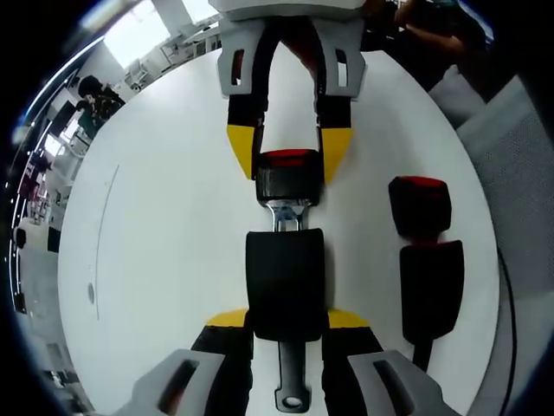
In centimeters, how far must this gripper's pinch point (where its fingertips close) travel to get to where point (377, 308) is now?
6.7

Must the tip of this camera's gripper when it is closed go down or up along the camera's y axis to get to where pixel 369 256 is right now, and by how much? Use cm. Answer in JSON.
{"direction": "up", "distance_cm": 3.1}

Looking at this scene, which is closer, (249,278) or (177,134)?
(249,278)

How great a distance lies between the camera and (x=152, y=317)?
5.57 inches

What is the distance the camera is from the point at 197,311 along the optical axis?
13.7 centimetres

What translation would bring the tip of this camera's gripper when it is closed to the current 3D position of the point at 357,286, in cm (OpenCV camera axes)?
(5.1, -1.0, 0.9)

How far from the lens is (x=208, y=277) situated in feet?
0.476

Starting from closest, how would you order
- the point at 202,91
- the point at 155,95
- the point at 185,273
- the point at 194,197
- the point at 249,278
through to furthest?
the point at 249,278 < the point at 185,273 < the point at 194,197 < the point at 202,91 < the point at 155,95

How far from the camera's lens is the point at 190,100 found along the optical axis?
0.240m

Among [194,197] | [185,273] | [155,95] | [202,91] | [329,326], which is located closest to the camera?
[329,326]

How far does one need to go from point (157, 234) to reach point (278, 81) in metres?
0.261

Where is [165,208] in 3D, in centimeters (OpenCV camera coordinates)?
(-13.5, -1.5, 17.5)

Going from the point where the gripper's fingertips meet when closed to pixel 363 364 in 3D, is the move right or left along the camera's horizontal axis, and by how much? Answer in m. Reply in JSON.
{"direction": "right", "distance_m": 0.024}

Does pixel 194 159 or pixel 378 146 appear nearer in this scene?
pixel 378 146

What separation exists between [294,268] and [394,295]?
85 mm

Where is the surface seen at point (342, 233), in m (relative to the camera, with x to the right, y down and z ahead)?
(0.044, 0.009, 0.138)

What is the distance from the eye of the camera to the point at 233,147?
12.1 centimetres

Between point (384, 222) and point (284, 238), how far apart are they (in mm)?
85

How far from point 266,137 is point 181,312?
19.6 centimetres

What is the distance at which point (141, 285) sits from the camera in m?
0.154

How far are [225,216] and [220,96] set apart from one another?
20.5 cm

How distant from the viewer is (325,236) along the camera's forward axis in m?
0.140

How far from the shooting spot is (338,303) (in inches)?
4.85

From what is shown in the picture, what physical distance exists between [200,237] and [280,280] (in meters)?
0.094

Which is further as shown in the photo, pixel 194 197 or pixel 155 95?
pixel 155 95

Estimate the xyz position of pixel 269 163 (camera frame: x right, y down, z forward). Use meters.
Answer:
(-0.012, -0.043, 0.131)

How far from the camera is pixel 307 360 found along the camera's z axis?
0.372 ft
